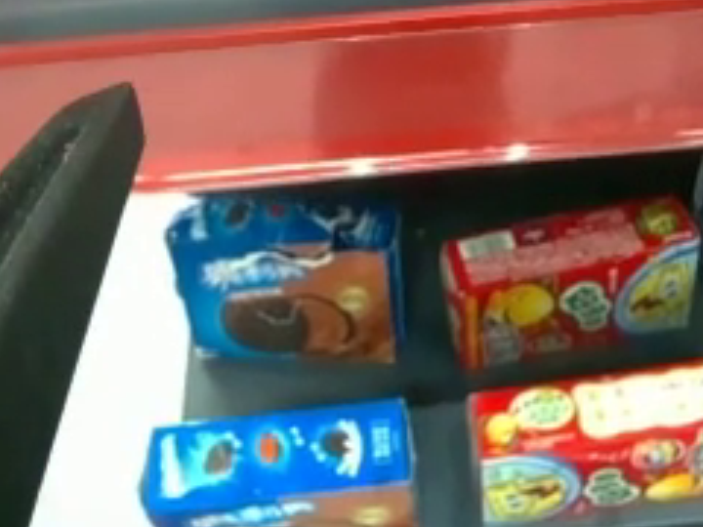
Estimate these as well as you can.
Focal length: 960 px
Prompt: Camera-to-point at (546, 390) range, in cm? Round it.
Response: 50 cm.

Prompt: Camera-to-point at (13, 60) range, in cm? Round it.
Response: 23 cm.

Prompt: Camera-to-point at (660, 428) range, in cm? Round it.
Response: 48 cm.

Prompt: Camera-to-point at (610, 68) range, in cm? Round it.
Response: 22 cm.

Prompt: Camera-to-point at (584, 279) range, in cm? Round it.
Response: 55 cm.

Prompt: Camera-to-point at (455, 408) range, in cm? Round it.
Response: 59 cm.

